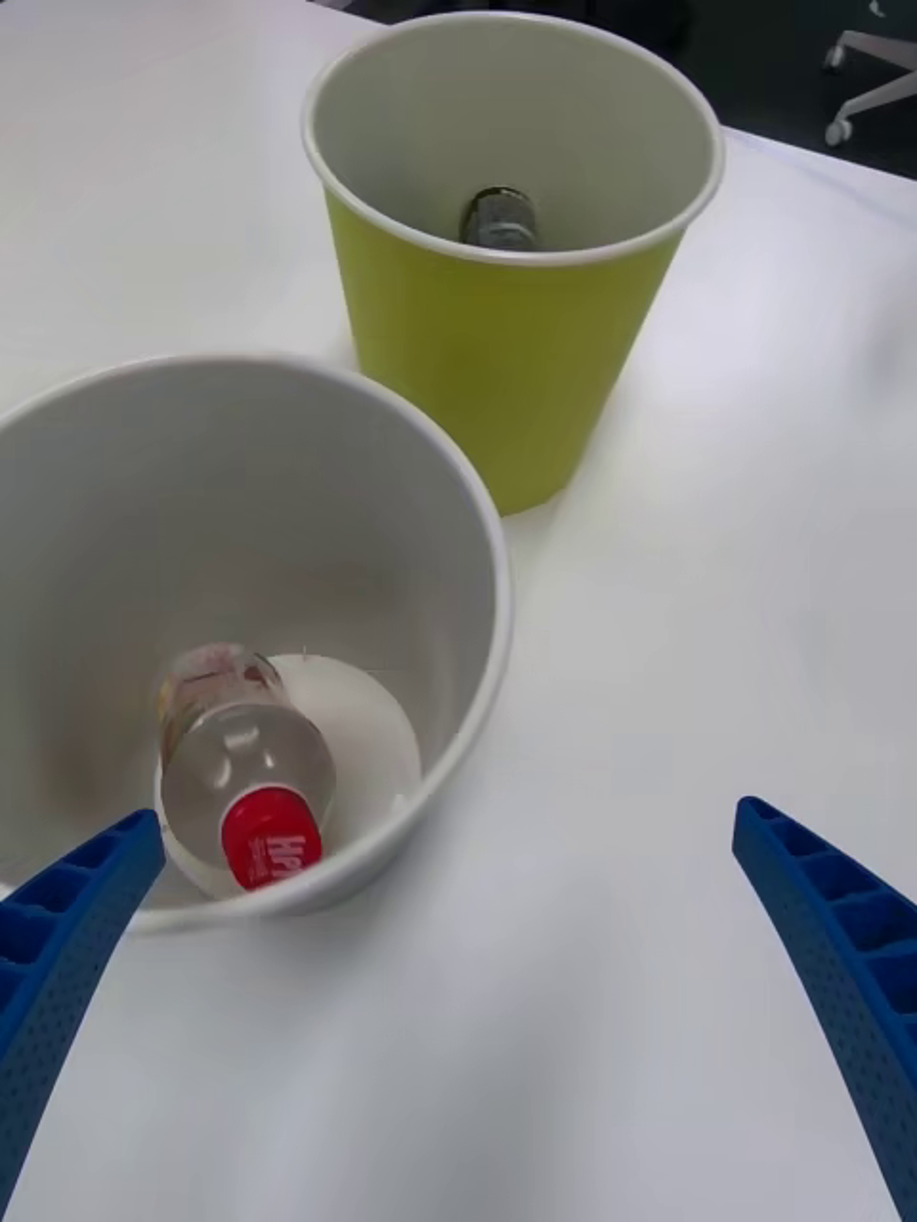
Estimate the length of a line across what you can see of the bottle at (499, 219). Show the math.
Physical span ≈ 4.8 cm
Edges: (463, 219), (535, 219)
Span in pixels = 535 − 463 = 72 px
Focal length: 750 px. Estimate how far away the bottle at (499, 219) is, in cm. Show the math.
Depth = focal length × physical span / span in pixels = 750 × 4.8 / 72 = 50.0 cm
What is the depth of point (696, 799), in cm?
44.4
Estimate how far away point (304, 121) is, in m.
0.356
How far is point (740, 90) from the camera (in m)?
2.084
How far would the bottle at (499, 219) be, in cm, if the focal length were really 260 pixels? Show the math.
Depth = focal length × physical span / span in pixels = 260 × 4.8 / 72 = 17.3 cm
